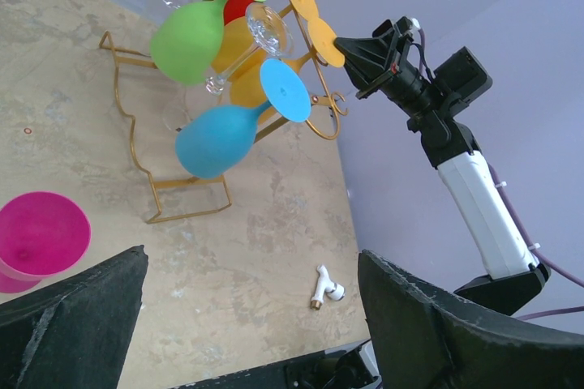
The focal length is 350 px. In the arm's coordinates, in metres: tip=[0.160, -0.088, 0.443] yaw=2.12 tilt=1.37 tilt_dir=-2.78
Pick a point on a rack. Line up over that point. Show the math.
Rack: pixel (327, 100)
Where the gripper would land: (41, 328)
Gap right in the image ≈ 0.194 m
Gap up in the image ≈ 0.263 m
Image right, in the arm's axes = (cos(yaw), sin(yaw)) = (cos(2.12), sin(2.12)) = (-0.522, 0.853)
Image up, in the arm's axes = (-sin(yaw), cos(yaw)) = (-0.853, -0.522)
Move = gap right * image right + gap up * image up = 0.194 * (-0.522, 0.853) + 0.263 * (-0.853, -0.522) = (-0.326, 0.028) m
New position = tip + move = (0.160, -0.088) + (-0.326, 0.028) = (-0.166, -0.060) m
Length of the move = sqrt((-0.326)^2 + 0.028^2) = 0.327 m
Lined up already (within 0.02 m)? 0.327 >= 0.02, so no
